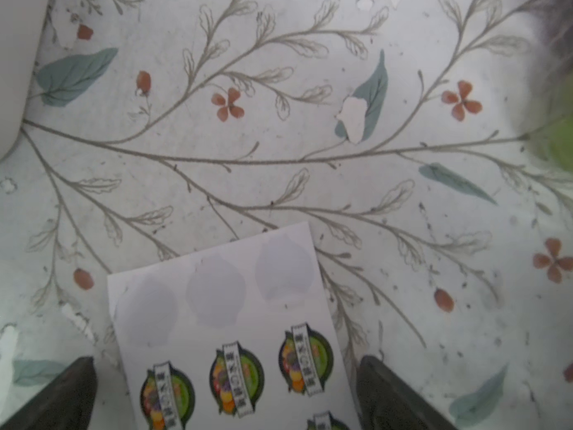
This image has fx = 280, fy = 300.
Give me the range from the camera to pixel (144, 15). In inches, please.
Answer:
~3.7 inches
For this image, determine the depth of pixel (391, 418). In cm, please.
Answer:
~8.7 centimeters
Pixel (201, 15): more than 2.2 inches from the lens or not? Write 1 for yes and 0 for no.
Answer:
1
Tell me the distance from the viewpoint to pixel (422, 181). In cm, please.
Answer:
~10.7 centimeters
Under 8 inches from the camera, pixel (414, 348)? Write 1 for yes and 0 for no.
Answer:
1
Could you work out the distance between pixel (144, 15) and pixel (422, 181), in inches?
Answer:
~4.5 inches
